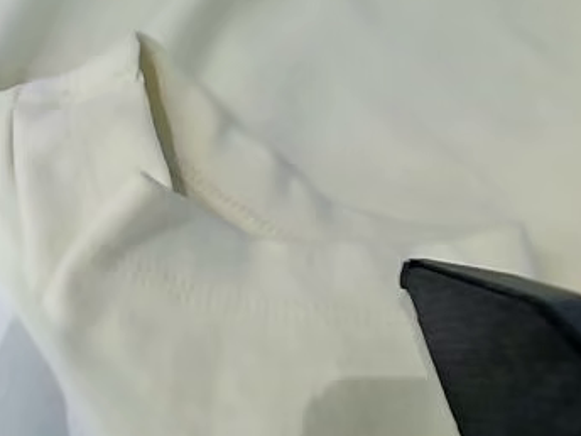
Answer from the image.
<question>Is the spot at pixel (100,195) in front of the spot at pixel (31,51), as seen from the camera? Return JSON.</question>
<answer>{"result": true}</answer>
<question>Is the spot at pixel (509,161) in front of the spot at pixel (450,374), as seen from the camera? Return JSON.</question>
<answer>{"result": false}</answer>
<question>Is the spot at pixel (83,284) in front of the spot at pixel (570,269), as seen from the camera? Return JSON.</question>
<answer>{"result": true}</answer>
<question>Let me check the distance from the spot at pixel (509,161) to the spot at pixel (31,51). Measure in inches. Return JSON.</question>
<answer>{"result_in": 6.6}</answer>
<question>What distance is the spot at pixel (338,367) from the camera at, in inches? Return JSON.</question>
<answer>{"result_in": 4.4}</answer>
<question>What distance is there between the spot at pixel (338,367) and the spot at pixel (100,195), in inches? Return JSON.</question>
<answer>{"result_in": 3.0}</answer>
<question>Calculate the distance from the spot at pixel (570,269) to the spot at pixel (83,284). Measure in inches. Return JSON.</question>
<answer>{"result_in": 4.7}</answer>
